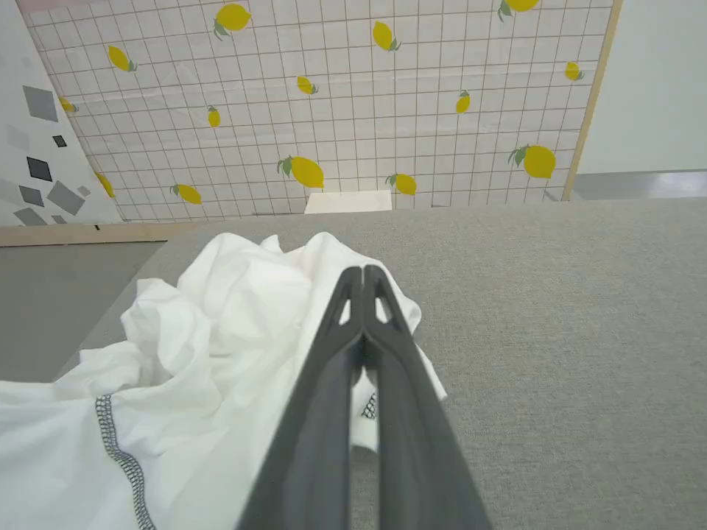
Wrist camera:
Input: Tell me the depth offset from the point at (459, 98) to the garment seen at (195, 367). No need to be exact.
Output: Approximately -626 mm.
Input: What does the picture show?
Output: A dark gripper points over a crumpled white cloth on a grey surface, with a lemon-patterned grid panel behind it.
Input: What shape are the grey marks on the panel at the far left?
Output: They are four-sided, like tilted squares.
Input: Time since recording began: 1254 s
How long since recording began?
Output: 1254 s
